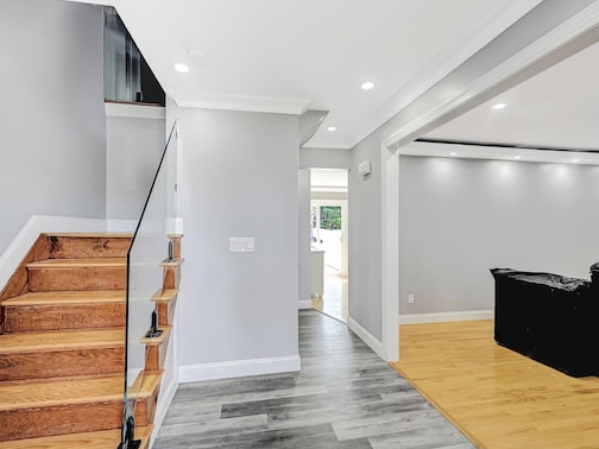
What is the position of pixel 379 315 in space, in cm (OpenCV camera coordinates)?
(93, 105, 324)

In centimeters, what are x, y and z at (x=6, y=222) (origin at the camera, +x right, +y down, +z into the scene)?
(-215, -1, 215)

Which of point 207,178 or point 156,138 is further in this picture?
point 156,138

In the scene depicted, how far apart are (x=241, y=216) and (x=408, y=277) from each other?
2.89 m

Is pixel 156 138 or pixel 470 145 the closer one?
pixel 156 138

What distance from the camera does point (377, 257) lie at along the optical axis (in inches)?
130

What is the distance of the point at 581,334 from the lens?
2.68 m

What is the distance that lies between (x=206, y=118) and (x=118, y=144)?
1.47m

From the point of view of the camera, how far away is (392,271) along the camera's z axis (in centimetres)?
307

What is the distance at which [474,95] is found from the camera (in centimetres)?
190

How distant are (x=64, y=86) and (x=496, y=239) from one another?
19.4 feet

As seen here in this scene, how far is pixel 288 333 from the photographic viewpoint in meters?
2.90

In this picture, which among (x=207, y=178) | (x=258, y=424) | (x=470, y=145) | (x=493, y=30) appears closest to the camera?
(x=493, y=30)

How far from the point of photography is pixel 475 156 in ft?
14.4

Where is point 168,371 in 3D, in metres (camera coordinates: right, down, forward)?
(-1.09, 1.23, 2.39)

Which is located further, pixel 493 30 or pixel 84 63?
pixel 84 63

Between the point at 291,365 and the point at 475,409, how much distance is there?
1627 mm

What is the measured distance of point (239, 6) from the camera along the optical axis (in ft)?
5.44

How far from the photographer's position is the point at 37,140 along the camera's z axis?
2473mm

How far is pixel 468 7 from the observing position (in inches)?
64.5

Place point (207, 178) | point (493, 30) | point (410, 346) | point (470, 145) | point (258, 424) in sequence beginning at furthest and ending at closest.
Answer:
1. point (470, 145)
2. point (410, 346)
3. point (207, 178)
4. point (258, 424)
5. point (493, 30)

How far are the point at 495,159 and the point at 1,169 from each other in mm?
5871

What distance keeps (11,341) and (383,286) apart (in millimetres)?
3027
